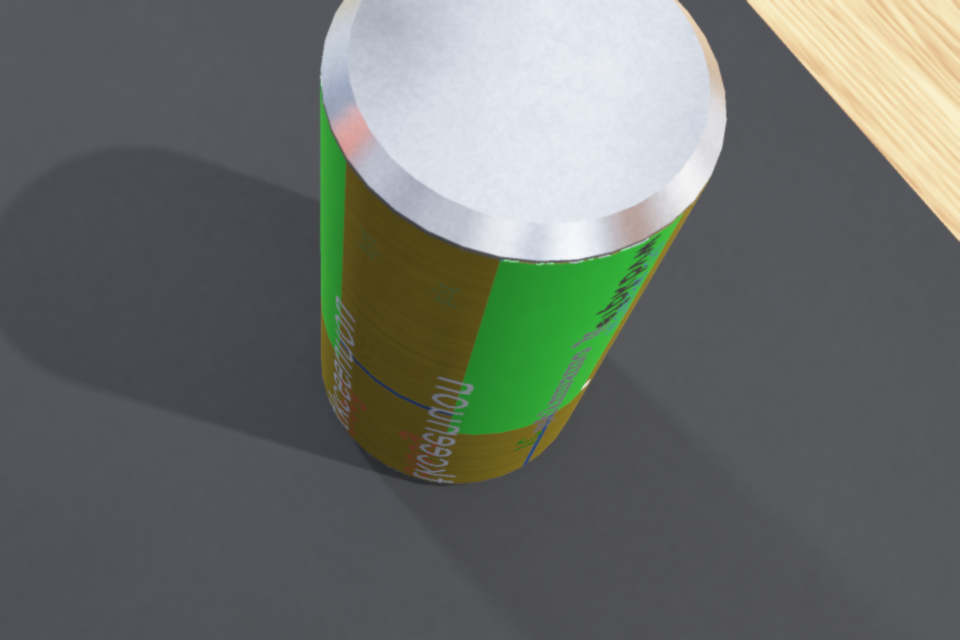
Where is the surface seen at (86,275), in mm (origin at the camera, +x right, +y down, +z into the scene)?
(-101, -11, 278)

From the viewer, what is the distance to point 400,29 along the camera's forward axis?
0.171 metres

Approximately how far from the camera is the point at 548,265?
0.163m

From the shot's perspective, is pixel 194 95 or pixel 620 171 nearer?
pixel 620 171

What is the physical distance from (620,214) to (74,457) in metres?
0.159

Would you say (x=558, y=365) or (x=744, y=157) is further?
(x=744, y=157)

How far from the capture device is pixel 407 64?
16.9cm

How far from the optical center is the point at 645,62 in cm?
17.5

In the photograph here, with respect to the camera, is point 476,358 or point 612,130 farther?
point 476,358

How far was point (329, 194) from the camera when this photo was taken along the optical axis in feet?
0.605

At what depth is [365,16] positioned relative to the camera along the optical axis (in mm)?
171

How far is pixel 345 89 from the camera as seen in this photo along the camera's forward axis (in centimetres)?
16.6

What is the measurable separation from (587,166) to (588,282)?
0.73 inches

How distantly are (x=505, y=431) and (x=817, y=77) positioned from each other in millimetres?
1067

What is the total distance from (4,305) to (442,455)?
11.9 cm

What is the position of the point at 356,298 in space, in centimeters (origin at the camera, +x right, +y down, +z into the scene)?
(-2.3, -0.4, 19.9)

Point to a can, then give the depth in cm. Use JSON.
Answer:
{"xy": [497, 211], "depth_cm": 15.9}

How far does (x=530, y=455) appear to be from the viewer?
0.855 feet
